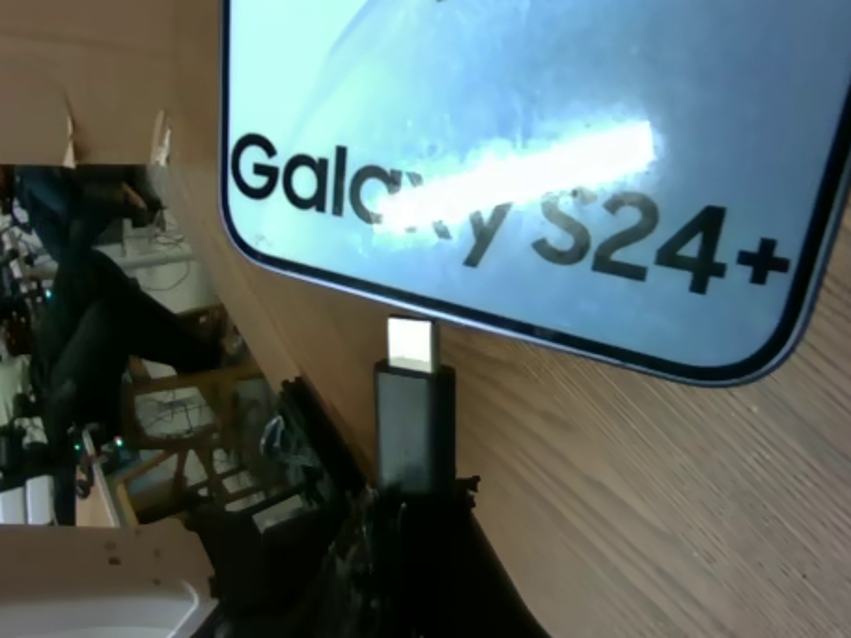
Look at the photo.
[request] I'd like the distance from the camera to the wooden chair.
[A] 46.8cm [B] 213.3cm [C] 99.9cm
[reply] [B]
